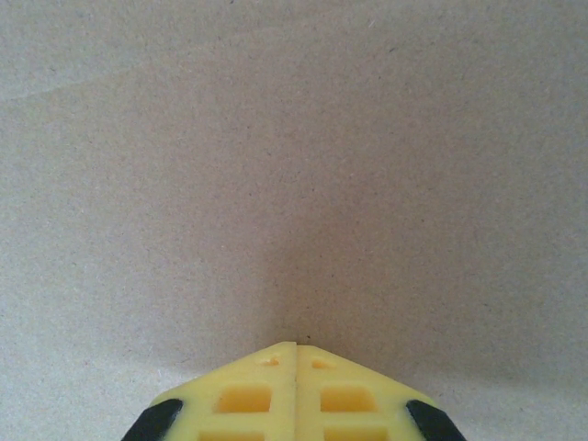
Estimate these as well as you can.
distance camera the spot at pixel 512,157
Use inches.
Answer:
Approx. 3.1in
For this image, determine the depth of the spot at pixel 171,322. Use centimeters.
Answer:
Approx. 9.8cm
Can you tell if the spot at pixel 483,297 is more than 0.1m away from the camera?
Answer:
No
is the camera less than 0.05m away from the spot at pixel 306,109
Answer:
No
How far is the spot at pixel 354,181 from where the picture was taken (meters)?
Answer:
Approx. 0.084m
